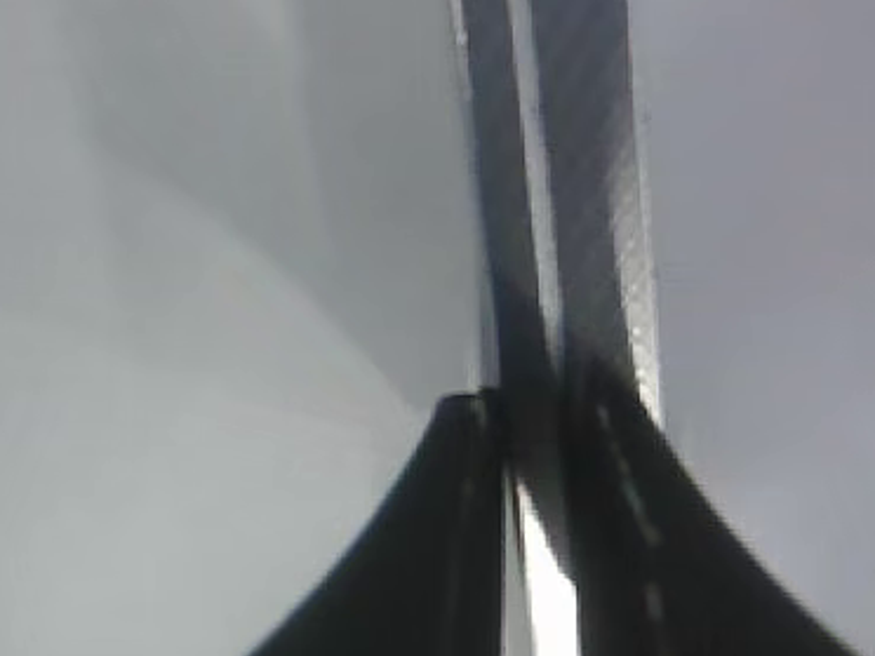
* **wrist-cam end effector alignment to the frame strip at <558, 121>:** 0.00 meters to the right, 0.04 meters up
